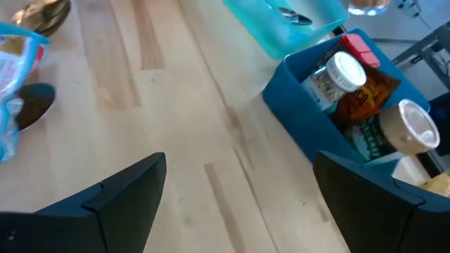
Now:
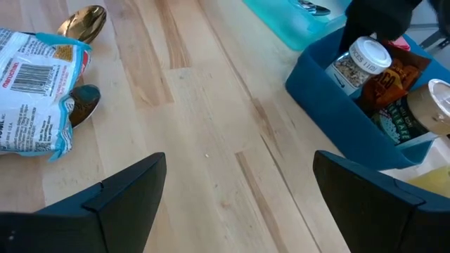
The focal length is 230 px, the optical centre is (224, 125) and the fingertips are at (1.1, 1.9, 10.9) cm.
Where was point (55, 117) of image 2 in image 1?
out of view
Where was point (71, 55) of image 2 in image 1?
[22, 48]
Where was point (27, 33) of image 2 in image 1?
out of view
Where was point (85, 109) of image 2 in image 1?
[39, 109]
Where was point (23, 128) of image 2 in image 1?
out of view
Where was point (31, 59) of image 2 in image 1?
out of view
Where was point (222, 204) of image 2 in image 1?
[186, 221]
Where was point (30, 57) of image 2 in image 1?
out of view
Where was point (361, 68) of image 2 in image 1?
[336, 84]
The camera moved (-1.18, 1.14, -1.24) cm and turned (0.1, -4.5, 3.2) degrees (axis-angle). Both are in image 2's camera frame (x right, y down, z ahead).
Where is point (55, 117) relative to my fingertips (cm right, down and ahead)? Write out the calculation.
In image 1: out of view, so can't triangulate
Depth by eye ≈ 18.1 cm
Right of the camera ≈ -13.5 cm
Down from the camera ≈ -0.6 cm
From the fingertips = (right, down, depth) - fingertips = (-13.5, -0.6, 18.1) - (1.1, 1.9, 10.9) = (-14.6, -2.5, 7.2) cm
Between the fingers? no
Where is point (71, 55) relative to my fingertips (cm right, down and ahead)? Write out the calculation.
In image 1: (22, 48)
Lens distortion: small
Corrected for the turn = (22, 48) rotated by (-0.1, 4.5, -3.2) degrees = (48, 63)
Shift in x = 48 - 71 = -23 px
Pixels from centre = 48 - 224 = -176 px
Depth = (focal length · move right - pixels from centre · move ahead) / shift = (230 · (-1.18) - (-176) · (-1.24)) / (-23) = (-271.4 - 218.24) / (-23) = -489.64 / (-23) = 21.3 cm
Right of the camera ≈ -14.4 cm
Down from the camera ≈ -6.6 cm
From the fingertips = (right, down, depth) - fingertips = (-14.4, -6.6, 21.3) - (1.1, 1.9, 10.9) = (-15.5, -8.5, 10.4) cm
Between the fingers? no
